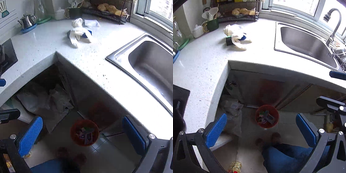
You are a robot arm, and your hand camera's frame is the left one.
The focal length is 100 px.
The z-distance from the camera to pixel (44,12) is 458 mm.
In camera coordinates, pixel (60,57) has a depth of 289 mm.
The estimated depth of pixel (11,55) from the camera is 297 mm.
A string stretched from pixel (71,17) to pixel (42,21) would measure 221 mm.
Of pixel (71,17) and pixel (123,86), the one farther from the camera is pixel (71,17).
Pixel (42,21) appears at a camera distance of 489 mm.
